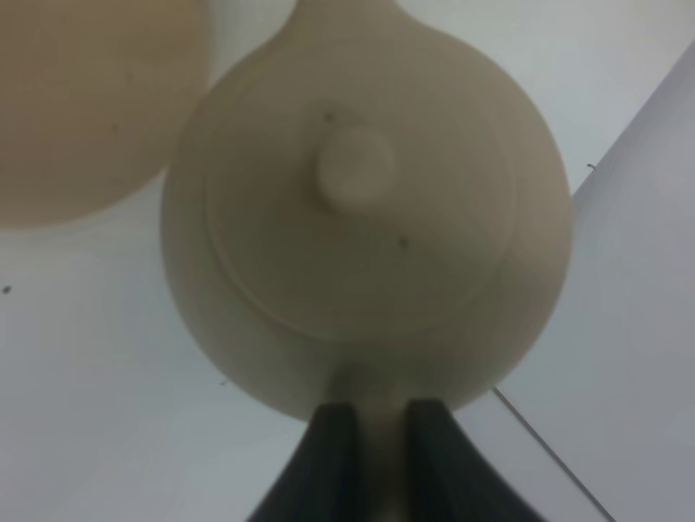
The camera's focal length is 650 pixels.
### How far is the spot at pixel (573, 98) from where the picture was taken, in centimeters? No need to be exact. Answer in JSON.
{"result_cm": 38}

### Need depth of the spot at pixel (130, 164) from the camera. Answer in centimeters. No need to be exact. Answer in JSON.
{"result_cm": 23}

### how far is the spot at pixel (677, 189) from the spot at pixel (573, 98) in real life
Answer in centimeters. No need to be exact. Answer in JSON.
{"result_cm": 11}

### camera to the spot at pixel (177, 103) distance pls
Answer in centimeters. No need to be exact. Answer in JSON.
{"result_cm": 22}

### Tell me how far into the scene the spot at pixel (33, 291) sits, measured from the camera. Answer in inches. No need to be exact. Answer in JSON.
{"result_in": 10}

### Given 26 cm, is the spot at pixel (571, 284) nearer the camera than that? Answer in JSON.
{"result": false}

